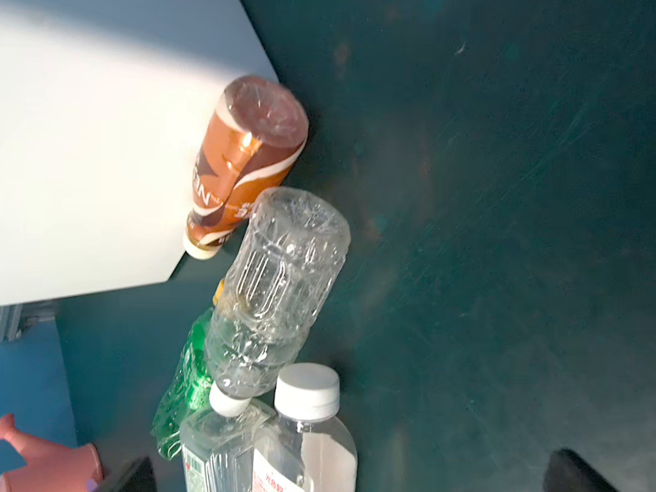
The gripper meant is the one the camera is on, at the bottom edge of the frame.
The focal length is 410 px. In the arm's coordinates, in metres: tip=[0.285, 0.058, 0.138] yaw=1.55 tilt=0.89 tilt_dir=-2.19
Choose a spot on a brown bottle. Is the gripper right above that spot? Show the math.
Brown bottle: pixel (259, 126)
Going straight down, the gripper lands at: (534, 361)
Offset right in the picture ≈ -0.136 m
Offset up in the picture ≈ 0.114 m
Picture right, in the arm's axes = (cos(yaw), sin(yaw)) = (cos(1.55), sin(1.55)) = (0.021, 1.000)
Picture up, in the arm's axes = (-sin(yaw), cos(yaw)) = (-1.000, 0.021)
Move = offset right × picture right + offset up × picture up = -0.136 × (0.021, 1.000) + 0.114 × (-1.000, 0.021) = (-0.117, -0.134) m
New position = tip + move = (0.285, 0.058) + (-0.117, -0.134) = (0.168, -0.076) m
Distance to move = √((-0.117)² + (-0.134)²) = 0.178 m
Lined up (within 0.02 m)? 0.178 ≥ 0.02, so no
